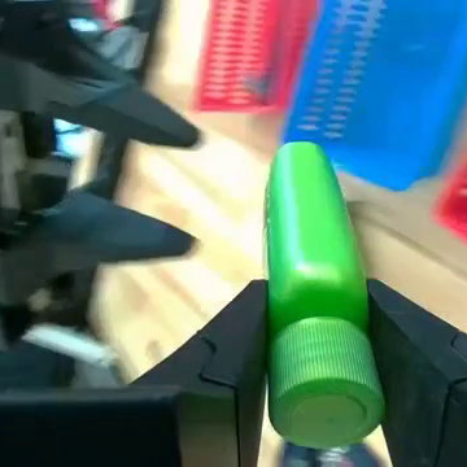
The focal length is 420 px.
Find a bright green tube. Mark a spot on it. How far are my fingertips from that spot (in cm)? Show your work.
Where the fingertips would meet: pixel (322, 303), depth ≈ 10.9 cm
Bright green tube: pixel (310, 265), depth ≈ 8.9 cm
Ahead = object depth - fingertip depth = 8.9 - 10.9 = -2.0 cm
Right of the fingertips ≈ -0.4 cm
Down from the fingertips ≈ -1.1 cm
Distance = √(ahead² + right² + down²) = √((-2.0)² + (-0.4)² + (-1.1)²) = 2.3 cm
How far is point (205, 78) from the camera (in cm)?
39.1
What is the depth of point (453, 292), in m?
0.272
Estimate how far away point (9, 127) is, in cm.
17.5
